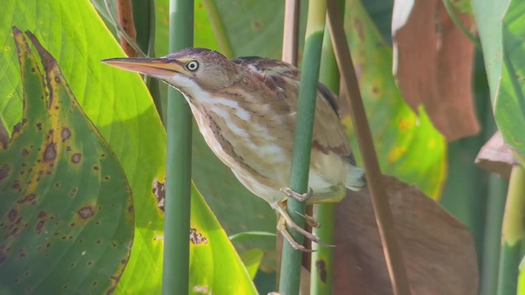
the bird located at (259, 126) width across: 8.8 cm
